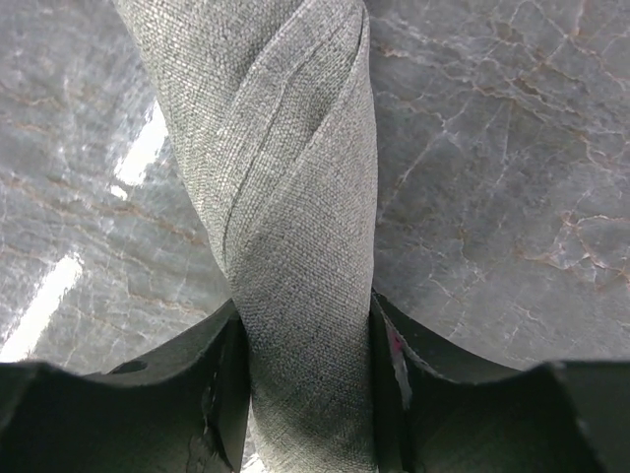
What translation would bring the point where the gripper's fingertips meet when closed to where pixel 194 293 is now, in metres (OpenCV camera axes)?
(-0.046, 0.002, 0.005)

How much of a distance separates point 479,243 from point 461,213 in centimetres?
1.5

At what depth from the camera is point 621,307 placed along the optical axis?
0.153 m

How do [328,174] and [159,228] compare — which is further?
[159,228]

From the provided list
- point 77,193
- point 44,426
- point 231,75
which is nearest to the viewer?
point 44,426

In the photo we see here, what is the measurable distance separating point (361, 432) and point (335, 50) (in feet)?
0.338

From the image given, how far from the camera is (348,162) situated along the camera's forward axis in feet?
0.319

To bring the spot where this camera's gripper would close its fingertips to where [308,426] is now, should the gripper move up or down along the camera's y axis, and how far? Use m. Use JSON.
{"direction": "down", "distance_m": 0.033}

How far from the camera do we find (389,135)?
0.429ft

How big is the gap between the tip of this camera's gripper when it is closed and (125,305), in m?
0.076

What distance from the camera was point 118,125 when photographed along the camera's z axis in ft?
0.431

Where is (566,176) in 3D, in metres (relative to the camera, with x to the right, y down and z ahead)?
(0.089, -0.021, 0.134)

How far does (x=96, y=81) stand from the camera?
0.414 feet

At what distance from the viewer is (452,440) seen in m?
0.057

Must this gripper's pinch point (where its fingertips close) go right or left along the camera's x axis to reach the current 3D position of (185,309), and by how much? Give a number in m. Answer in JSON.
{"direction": "left", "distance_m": 0.050}

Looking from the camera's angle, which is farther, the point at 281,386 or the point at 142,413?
the point at 281,386

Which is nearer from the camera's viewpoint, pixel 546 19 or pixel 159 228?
pixel 546 19

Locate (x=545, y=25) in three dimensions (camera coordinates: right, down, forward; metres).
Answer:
(0.072, -0.066, 0.118)

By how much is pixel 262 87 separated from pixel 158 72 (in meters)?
0.027

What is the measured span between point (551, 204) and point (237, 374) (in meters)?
0.122

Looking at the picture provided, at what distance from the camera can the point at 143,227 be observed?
14.4 cm

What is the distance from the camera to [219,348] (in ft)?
0.291

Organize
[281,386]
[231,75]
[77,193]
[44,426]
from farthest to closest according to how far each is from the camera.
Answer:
1. [77,193]
2. [281,386]
3. [231,75]
4. [44,426]

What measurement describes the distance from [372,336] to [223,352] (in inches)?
1.79

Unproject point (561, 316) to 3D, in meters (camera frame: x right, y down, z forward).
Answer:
(0.101, 0.032, 0.155)

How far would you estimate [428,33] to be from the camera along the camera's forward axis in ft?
0.391
